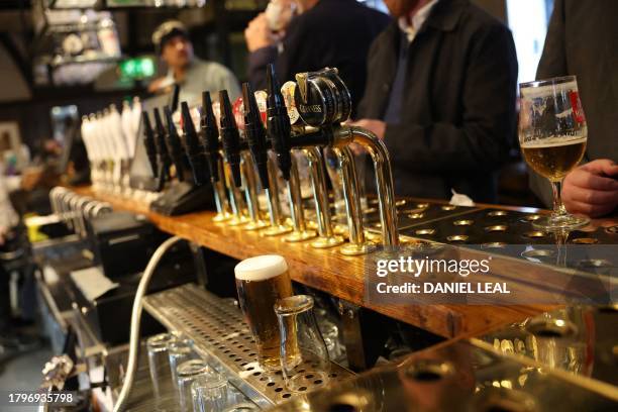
Tip to tip, the clear drinking glass at (553,140) measures about 0.21 m.
The width of the guinness tap badge at (322,97) is 0.08 m.
From the viewpoint of this photo, the clear drinking glass at (553,140) is 1.35 m away.
The span of the clear drinking glass at (553,140) from edge to edge is 0.09 m.
From where the picture was taken, the perforated metal drip tray at (225,340) is about 1.57 m away.
